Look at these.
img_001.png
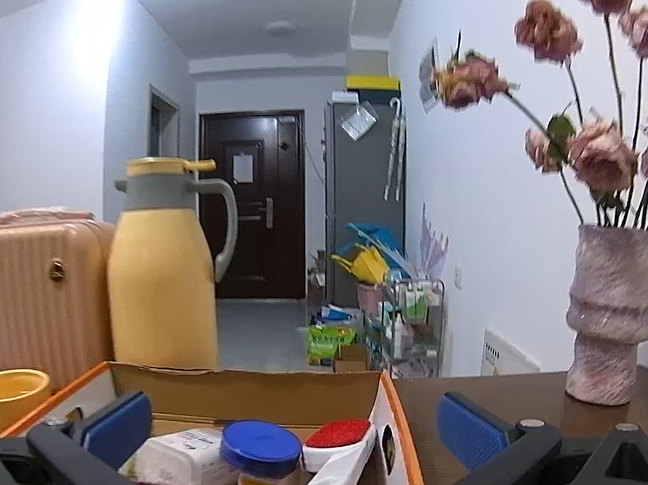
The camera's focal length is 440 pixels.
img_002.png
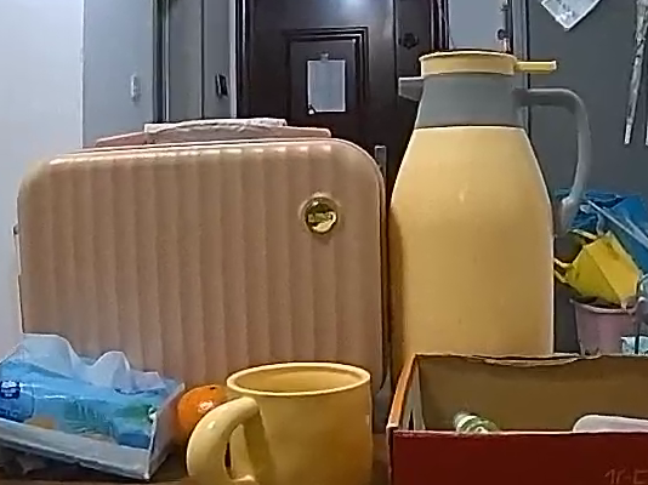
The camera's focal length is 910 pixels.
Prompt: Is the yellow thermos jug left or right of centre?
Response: right

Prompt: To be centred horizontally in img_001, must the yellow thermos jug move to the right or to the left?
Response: right

